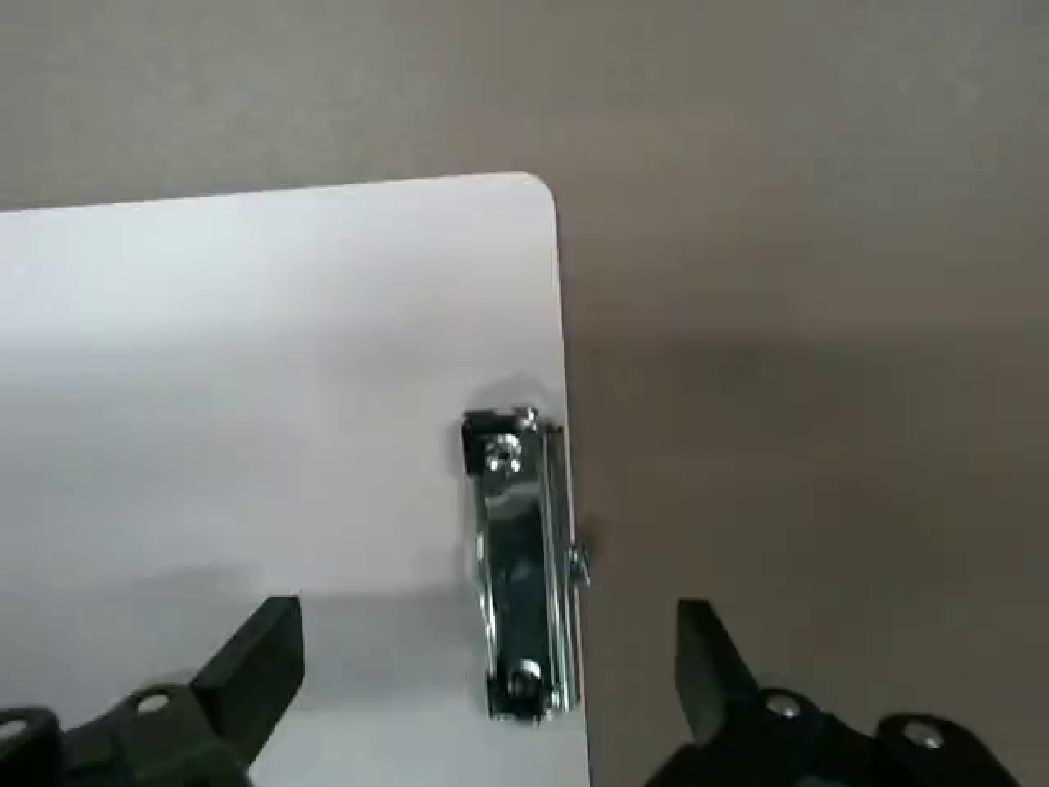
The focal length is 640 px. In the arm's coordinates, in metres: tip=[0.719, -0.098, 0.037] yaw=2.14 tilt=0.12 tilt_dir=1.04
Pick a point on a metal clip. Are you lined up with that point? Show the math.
Metal clip: pixel (533, 569)
Going straight down, the gripper lands at: (494, 562)
Offset right in the image ≈ 0.011 m
Offset up in the image ≈ -0.003 m
Image right, in the arm's axes = (cos(yaw), sin(yaw)) = (cos(2.14), sin(2.14)) = (-0.539, 0.842)
Image up, in the arm's axes = (-sin(yaw), cos(yaw)) = (-0.842, -0.539)
Move = offset right × image right + offset up × image up = 0.011 × (-0.539, 0.842) + (-0.003) × (-0.842, -0.539) = (-0.003, 0.011) m
Goal = tip + move = (0.719, -0.098) + (-0.003, 0.011) = (0.716, -0.087) m
Length of the move = √((-0.003)² + 0.011²) = 0.011 m
Lined up (within 0.02 m)? 0.011 < 0.02, so yes
